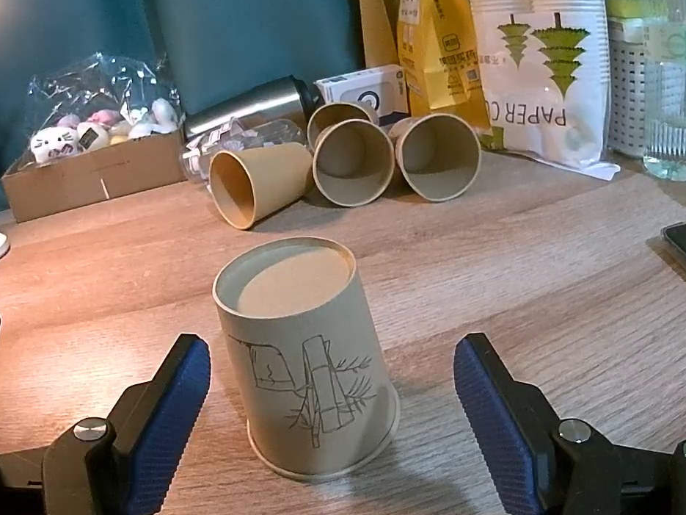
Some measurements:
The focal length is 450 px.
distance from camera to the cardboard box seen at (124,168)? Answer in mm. 509
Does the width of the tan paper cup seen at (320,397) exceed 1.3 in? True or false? true
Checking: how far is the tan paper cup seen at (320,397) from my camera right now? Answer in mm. 153
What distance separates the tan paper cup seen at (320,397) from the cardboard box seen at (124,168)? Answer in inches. 17.9
